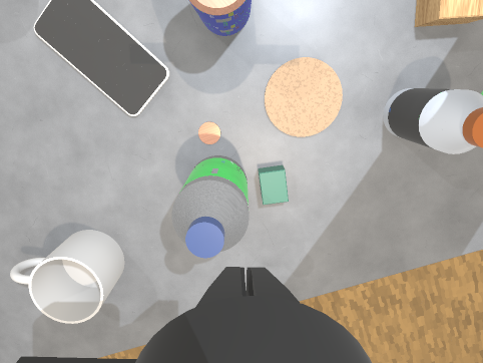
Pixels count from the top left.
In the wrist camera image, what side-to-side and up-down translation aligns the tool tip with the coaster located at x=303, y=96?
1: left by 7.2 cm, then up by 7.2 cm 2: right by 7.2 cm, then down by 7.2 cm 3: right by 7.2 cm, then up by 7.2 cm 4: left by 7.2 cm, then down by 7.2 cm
3
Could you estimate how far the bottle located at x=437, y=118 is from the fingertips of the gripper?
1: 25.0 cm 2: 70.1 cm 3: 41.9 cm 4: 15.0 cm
1
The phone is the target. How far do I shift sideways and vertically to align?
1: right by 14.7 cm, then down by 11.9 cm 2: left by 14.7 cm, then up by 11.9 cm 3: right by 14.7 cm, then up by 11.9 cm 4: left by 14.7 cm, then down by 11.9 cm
2
